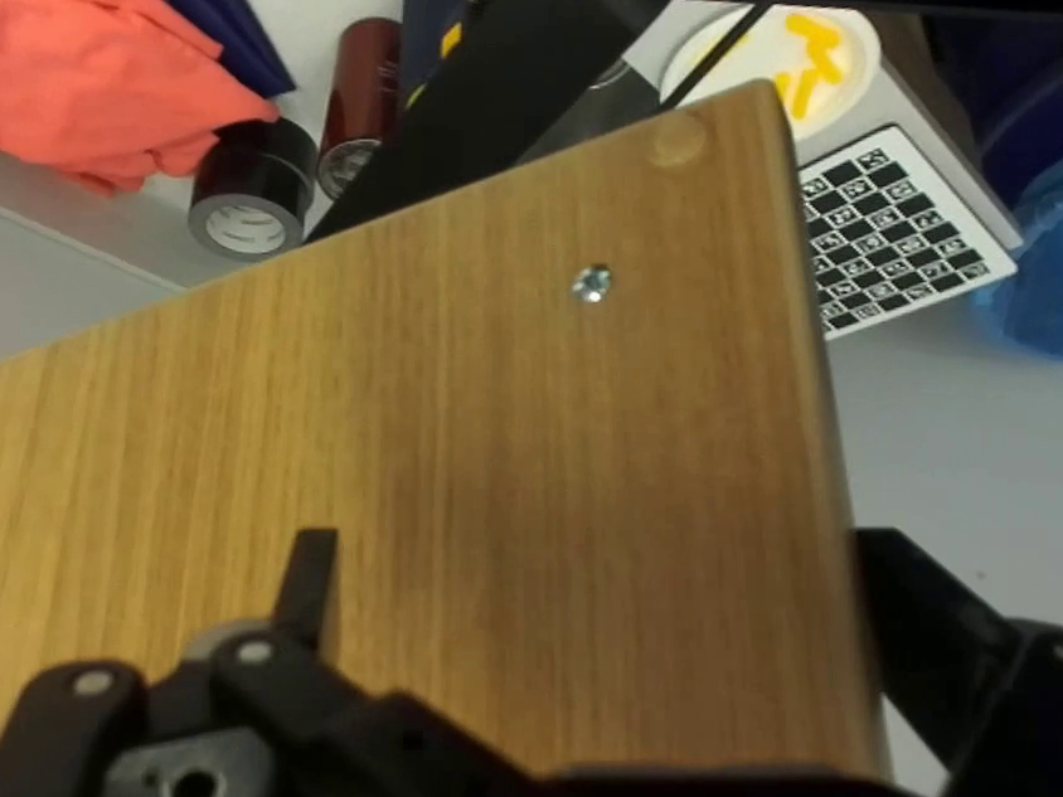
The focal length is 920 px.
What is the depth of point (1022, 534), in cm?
129.6
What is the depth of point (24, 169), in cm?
93.5
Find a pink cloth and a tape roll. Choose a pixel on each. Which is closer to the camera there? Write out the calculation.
Pink cloth: pixel (69, 68), depth ≈ 78.7 cm
Tape roll: pixel (255, 175), depth ≈ 89.3 cm
Comparison: 78.7 < 89.3
Closer: pink cloth
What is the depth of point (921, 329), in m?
1.41
